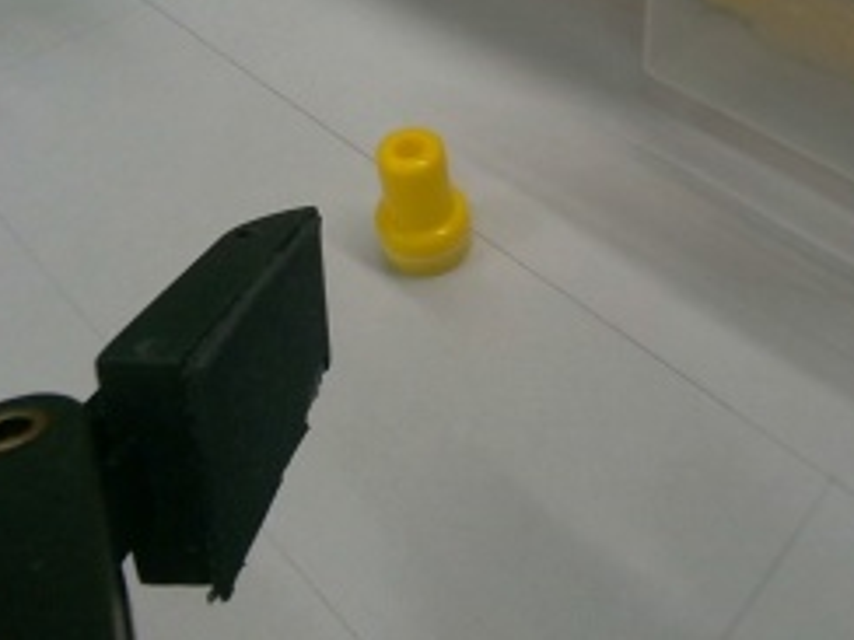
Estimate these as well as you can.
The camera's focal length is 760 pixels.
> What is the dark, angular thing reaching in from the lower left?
A gripper finger
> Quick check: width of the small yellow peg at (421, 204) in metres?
Roughly 0.024 meters
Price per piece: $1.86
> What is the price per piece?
$1.86
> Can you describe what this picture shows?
A small yellow peg-like piece stands on a pale surface with thin lines, with a dark gripper finger at the lower left and part of a clear container at the upper right.
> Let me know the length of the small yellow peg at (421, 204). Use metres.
Roughly 0.041 meters
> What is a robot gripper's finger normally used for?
It is used to grasp and hold objects.
